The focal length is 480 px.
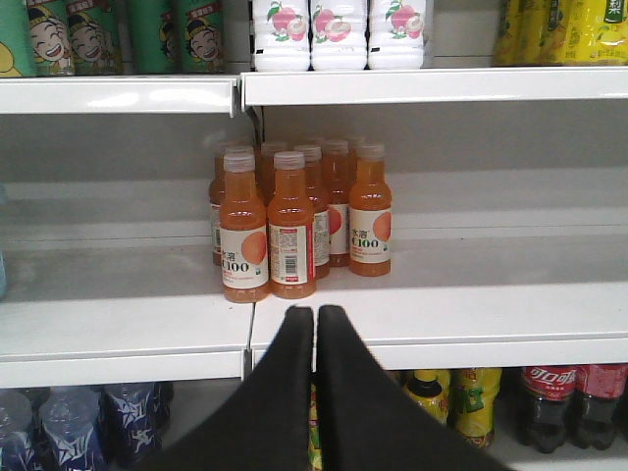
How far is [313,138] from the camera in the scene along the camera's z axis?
2.703ft

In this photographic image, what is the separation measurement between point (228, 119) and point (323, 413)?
0.755m

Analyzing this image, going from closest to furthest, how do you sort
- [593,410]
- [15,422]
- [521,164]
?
[15,422]
[593,410]
[521,164]

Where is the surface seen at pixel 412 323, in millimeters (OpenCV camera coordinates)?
(123, 125, 597)

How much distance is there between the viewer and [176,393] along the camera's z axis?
0.922 meters

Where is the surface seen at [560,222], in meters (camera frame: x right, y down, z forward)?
(0.449, 0.001, 0.883)

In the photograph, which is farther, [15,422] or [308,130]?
[308,130]

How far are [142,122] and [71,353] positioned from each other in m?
0.404

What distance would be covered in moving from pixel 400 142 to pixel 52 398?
25.41 inches

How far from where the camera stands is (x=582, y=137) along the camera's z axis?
84.0cm

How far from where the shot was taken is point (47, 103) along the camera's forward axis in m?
0.448

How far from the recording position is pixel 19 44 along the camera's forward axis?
482mm

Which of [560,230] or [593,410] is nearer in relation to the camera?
[593,410]

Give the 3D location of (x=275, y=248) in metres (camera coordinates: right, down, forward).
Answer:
(-0.049, 0.036, 0.644)

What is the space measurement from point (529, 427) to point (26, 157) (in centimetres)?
92.2

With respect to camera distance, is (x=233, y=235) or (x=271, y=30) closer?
(x=271, y=30)

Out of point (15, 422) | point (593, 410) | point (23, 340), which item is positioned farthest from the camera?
point (593, 410)

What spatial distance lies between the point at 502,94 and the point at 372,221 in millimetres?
280

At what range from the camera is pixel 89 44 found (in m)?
0.633

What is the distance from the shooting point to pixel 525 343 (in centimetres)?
56.0

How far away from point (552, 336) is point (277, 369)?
571 millimetres

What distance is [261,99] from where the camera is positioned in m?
0.458

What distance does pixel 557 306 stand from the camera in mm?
633
